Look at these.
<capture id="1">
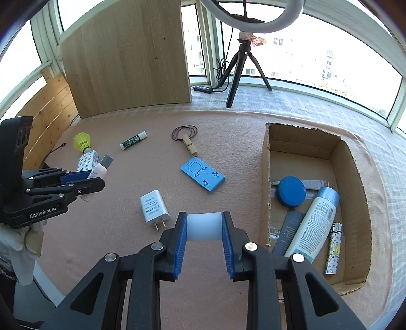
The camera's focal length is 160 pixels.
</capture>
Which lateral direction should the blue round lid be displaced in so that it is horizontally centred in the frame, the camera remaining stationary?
left

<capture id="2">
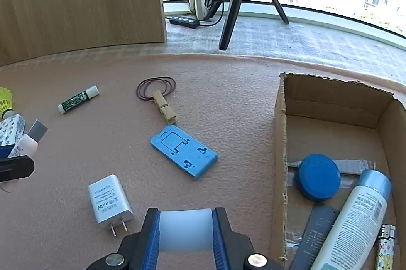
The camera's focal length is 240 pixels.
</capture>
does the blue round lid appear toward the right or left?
right

